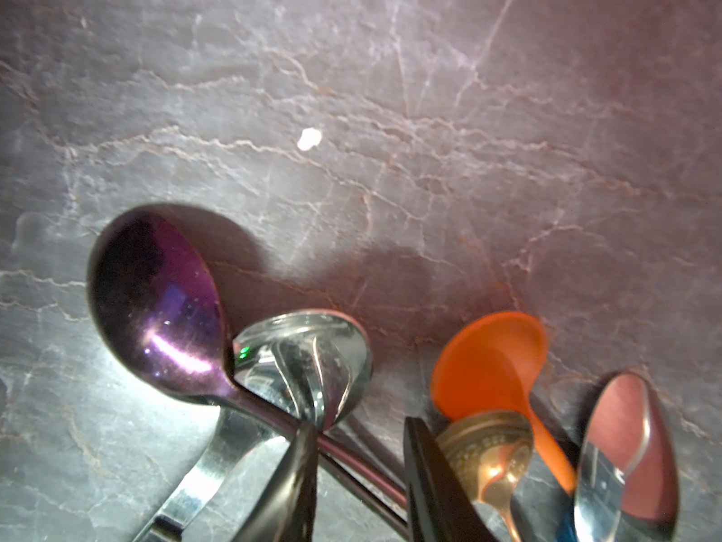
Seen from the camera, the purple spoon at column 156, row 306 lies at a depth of 0.086 metres.
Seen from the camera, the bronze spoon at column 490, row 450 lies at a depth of 0.096 metres.
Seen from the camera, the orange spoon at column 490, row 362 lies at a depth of 0.105 metres.
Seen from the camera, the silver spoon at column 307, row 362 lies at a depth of 0.096 metres.
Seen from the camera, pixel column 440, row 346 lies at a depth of 0.109 metres.
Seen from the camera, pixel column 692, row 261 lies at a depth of 0.109 metres.
